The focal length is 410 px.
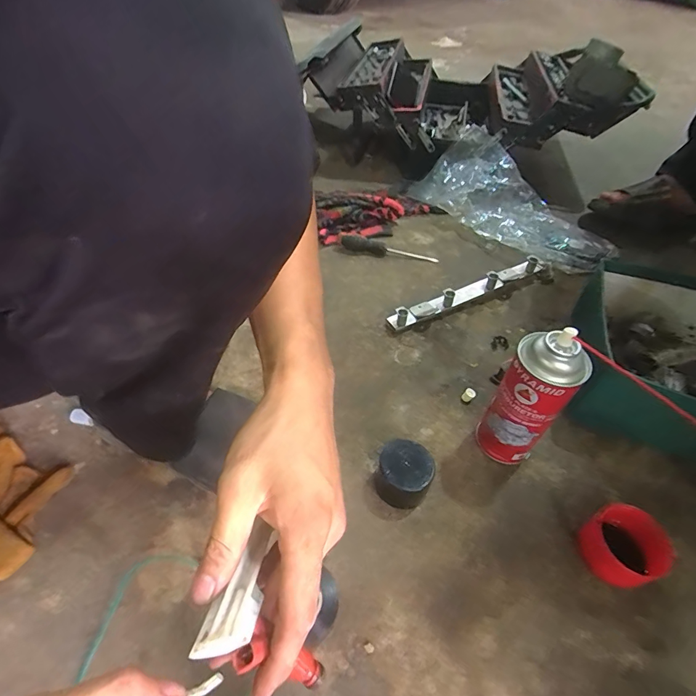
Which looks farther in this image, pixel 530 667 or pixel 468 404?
pixel 468 404

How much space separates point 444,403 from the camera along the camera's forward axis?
54.6cm

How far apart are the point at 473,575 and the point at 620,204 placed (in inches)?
30.08

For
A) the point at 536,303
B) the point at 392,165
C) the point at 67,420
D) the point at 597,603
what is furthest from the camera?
the point at 392,165

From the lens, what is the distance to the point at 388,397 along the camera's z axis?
0.55 m

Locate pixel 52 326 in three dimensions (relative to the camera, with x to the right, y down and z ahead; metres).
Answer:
(-0.124, -0.009, 0.171)

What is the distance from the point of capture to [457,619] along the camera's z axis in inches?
14.96

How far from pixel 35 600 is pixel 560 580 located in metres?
0.50

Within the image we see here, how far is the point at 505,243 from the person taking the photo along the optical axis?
0.78 metres

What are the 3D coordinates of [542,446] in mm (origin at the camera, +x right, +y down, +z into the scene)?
(240, 122, 506)

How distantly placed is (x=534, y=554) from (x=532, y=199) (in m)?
0.71

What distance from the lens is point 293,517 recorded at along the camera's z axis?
225mm

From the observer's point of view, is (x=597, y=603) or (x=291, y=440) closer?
(x=291, y=440)

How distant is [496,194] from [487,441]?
598mm

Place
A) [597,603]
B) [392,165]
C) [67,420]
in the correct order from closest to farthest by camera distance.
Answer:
1. [597,603]
2. [67,420]
3. [392,165]

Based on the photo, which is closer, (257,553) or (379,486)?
(257,553)

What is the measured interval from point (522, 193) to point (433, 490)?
26.74 inches

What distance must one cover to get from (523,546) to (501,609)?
6.7 centimetres

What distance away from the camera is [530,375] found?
38.3 centimetres

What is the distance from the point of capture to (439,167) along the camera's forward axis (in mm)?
913

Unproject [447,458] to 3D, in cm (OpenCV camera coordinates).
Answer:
(12.0, 13.3, 49.2)

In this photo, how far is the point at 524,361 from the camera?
387mm

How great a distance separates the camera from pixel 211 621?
0.21m
